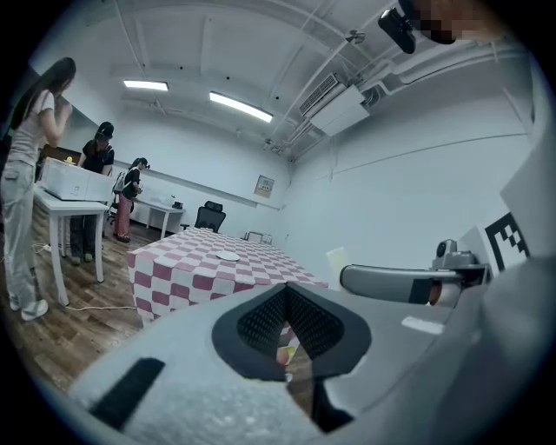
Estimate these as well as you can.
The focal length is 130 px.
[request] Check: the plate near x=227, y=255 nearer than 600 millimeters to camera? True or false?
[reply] false
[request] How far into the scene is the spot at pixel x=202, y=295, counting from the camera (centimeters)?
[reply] ~46.6 centimeters
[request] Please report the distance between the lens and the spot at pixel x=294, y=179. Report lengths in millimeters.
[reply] ~3507 millimeters
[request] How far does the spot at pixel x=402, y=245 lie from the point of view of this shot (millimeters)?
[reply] ~1011 millimeters
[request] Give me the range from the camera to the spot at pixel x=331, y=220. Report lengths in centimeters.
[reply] ~198.1 centimeters
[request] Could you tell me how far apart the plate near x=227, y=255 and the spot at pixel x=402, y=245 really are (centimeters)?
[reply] ~155.7 centimeters
